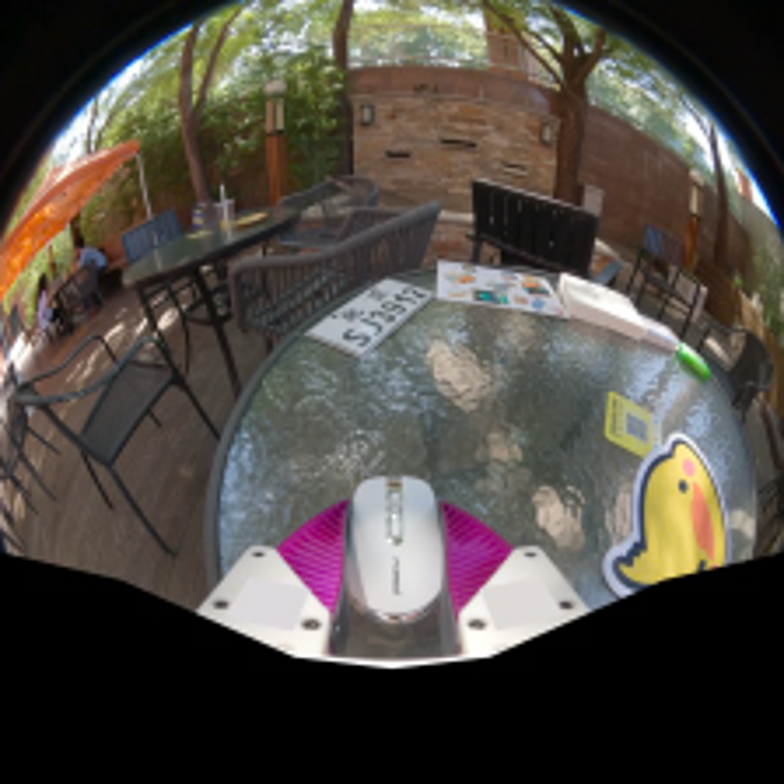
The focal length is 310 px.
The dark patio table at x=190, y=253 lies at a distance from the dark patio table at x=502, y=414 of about 995 millimetres.
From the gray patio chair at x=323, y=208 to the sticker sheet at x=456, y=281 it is 1900 millimetres.
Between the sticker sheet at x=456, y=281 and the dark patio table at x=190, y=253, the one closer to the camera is the sticker sheet.
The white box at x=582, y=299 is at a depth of 401 millimetres.
